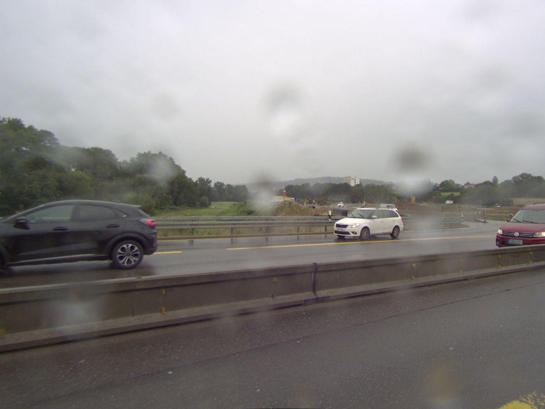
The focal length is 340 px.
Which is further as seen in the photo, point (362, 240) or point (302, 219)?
point (302, 219)

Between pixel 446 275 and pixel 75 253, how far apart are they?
305 inches

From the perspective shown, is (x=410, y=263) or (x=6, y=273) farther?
(x=6, y=273)

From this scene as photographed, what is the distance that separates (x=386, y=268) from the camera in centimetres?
595

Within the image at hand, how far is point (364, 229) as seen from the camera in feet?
51.6

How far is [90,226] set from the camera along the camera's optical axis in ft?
24.4

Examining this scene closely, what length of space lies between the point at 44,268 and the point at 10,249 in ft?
2.30

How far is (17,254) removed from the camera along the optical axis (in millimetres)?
6855

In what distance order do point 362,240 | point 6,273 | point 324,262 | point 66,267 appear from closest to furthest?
point 324,262, point 6,273, point 66,267, point 362,240

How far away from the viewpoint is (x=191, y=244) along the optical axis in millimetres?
15855

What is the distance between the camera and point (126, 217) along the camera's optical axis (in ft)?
25.8

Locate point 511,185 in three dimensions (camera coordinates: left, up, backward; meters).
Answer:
(-8.70, 0.68, -11.83)

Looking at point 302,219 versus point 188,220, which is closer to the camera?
point 188,220

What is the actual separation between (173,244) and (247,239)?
9.07m

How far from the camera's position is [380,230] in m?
16.4

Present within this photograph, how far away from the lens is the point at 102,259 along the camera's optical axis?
8.44 metres

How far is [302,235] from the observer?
18963mm

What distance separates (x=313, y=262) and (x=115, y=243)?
4878mm

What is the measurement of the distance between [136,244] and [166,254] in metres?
0.73

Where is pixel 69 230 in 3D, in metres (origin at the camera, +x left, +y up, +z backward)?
(4.30, -0.54, -7.33)

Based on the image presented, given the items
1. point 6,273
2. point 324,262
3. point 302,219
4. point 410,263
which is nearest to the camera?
point 324,262

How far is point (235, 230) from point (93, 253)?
10.8 m

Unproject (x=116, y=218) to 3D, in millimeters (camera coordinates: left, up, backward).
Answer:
(3530, -308, -7780)
